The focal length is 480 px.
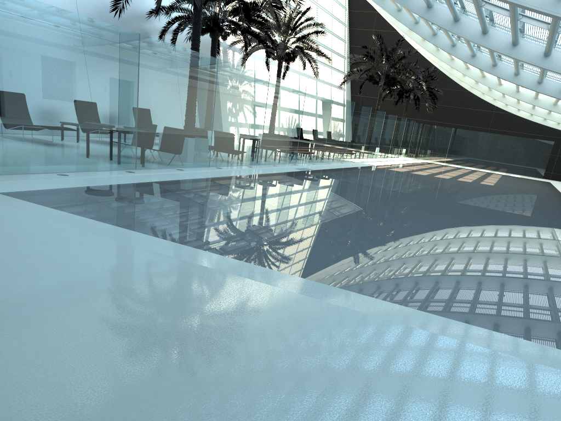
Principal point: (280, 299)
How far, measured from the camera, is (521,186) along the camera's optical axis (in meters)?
24.6

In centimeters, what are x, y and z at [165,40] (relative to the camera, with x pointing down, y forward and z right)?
(-1053, 1946, -470)

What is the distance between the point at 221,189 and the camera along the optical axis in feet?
32.1

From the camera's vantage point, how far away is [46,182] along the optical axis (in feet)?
25.5

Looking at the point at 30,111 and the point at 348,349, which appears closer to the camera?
the point at 348,349

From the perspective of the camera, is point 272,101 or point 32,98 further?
point 272,101

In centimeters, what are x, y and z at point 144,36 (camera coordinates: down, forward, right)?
(-528, 959, -273)

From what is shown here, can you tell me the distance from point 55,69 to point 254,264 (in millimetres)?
5747

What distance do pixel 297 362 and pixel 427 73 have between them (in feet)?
122

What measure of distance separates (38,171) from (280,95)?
9.23m

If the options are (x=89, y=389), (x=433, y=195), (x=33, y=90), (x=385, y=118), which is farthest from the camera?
(x=385, y=118)

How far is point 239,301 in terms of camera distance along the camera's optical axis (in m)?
3.94

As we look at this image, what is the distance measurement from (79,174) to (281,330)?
6945 mm

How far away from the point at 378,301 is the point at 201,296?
1711mm

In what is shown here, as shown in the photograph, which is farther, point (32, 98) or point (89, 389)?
point (32, 98)

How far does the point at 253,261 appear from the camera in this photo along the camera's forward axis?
5.24 meters

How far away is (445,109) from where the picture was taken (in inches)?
1486

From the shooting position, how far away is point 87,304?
348 cm

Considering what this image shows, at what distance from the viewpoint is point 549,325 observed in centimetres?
459

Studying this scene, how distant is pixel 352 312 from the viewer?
4077mm

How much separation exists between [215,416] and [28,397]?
3.02ft

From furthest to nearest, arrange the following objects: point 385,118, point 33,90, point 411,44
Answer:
point 411,44 → point 385,118 → point 33,90

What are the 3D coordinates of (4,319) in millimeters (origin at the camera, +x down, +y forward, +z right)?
(132, 3084, -1781)
